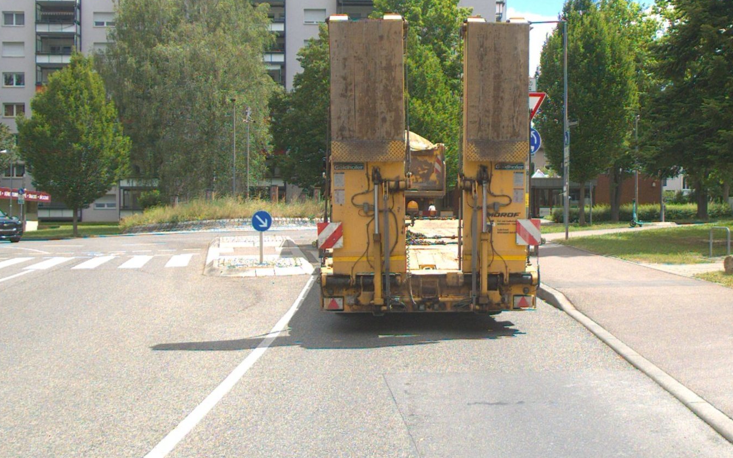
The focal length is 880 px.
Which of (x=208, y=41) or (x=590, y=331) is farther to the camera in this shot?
(x=208, y=41)

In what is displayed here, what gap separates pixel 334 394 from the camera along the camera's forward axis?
23.4 feet

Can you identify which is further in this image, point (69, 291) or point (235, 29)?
point (235, 29)

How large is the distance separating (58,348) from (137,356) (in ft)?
3.66

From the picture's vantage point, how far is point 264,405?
6746 millimetres

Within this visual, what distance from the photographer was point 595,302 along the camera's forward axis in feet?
40.5

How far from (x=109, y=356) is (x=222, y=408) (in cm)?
266

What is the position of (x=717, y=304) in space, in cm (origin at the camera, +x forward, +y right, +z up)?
(1163, 470, -97)

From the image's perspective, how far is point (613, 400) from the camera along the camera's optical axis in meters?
6.79

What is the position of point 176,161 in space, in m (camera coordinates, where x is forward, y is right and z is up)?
(60.93, -12.88, 4.38)

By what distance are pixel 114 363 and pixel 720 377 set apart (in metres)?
5.46

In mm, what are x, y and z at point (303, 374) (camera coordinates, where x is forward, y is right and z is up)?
(7926, -557, -1229)

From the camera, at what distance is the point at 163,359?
874 centimetres

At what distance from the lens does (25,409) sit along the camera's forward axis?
6.63m

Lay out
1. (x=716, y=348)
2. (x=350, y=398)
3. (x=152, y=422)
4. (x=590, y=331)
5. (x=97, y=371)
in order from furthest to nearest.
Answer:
(x=590, y=331)
(x=716, y=348)
(x=97, y=371)
(x=350, y=398)
(x=152, y=422)

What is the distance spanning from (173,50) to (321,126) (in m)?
11.4

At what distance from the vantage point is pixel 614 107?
37.3 metres

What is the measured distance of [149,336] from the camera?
10.1m

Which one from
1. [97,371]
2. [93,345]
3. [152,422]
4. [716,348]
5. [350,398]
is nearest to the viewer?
[152,422]

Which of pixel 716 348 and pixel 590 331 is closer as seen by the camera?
pixel 716 348

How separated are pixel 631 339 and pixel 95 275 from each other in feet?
39.2

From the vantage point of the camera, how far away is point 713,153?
2376 cm

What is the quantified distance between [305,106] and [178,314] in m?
49.9
